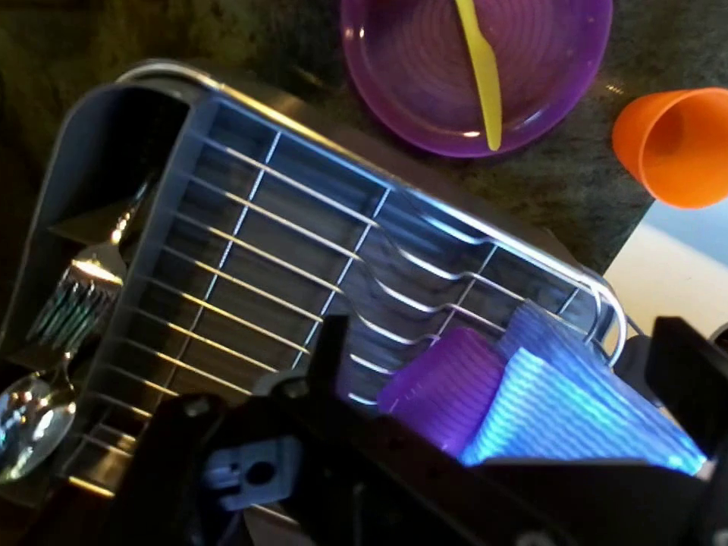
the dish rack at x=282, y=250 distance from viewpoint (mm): 427
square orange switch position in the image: No square orange switch in view.
